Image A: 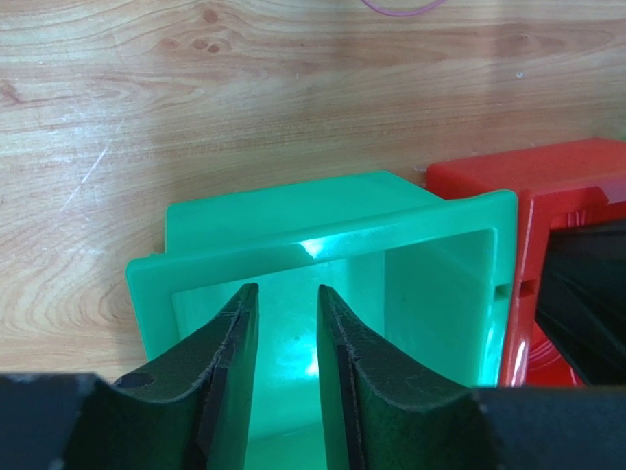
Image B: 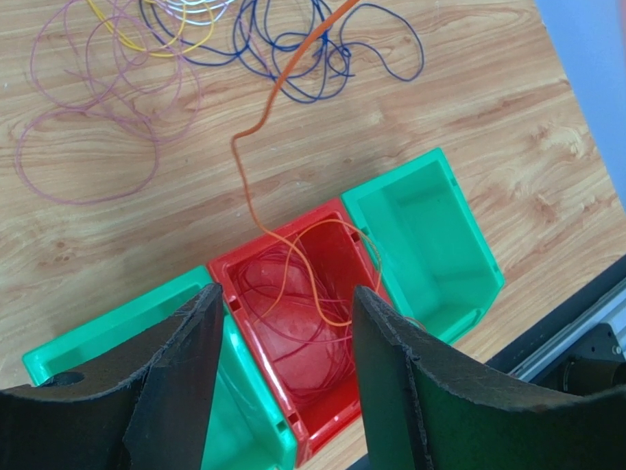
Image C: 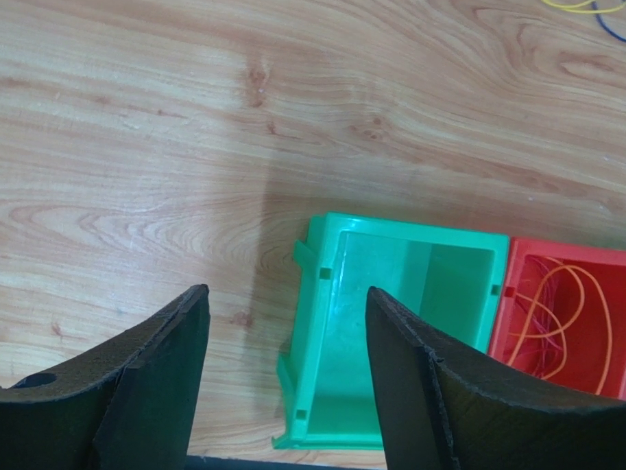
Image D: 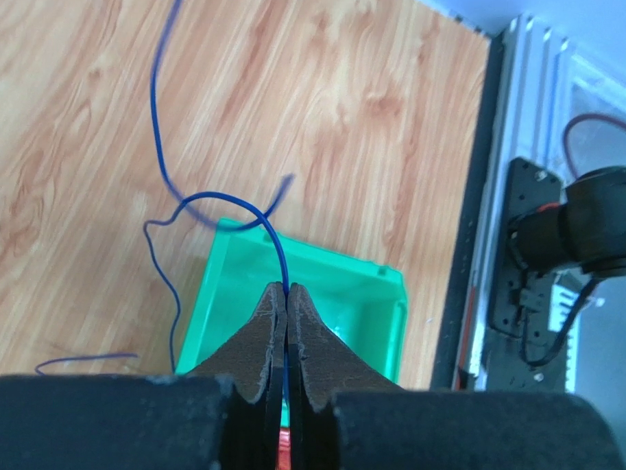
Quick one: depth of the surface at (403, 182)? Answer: 45.4 cm
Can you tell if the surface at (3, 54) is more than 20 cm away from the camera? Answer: yes
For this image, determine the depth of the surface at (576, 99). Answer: 58.4 cm
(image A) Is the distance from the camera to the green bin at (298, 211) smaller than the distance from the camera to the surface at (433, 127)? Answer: yes
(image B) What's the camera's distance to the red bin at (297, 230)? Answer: 33.5 cm
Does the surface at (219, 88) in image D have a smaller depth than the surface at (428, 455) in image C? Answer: no
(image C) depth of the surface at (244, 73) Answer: 30.6 cm
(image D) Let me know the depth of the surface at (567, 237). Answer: 41.4 cm
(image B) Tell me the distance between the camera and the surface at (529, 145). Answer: 59.4 cm
